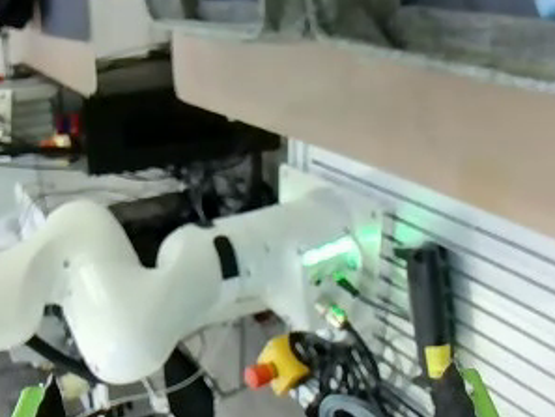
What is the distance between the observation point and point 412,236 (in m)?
0.842

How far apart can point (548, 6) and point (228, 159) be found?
1.830 metres

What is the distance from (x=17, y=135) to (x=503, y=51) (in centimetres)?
199.0

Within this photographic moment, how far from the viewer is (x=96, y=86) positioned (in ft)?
6.063

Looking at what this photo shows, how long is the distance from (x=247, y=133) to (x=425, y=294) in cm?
148.8

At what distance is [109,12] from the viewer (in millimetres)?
3059

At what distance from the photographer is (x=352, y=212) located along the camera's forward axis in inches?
36.42

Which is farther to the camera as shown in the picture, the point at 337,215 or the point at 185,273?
the point at 337,215

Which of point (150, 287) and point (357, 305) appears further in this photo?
point (357, 305)

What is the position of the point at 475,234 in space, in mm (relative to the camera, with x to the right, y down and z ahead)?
(224, 29, 754)

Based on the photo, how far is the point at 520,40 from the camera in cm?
46.2

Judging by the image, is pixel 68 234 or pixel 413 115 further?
pixel 68 234

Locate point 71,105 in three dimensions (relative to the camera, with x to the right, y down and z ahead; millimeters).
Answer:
(-619, -315, 2002)

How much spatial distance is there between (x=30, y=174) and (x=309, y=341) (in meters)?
1.953

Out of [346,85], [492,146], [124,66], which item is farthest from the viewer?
[124,66]

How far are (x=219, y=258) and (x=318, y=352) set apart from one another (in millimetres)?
277

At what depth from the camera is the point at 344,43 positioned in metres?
0.521

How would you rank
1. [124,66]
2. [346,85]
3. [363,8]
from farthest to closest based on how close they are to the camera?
[124,66]
[346,85]
[363,8]

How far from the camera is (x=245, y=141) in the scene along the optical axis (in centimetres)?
220.5

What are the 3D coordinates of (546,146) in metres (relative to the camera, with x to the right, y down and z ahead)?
(0.197, -0.045, 0.475)

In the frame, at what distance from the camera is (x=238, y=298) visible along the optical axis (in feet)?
2.848

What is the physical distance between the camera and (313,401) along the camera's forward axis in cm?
106.8

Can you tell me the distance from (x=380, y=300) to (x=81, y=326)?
385mm
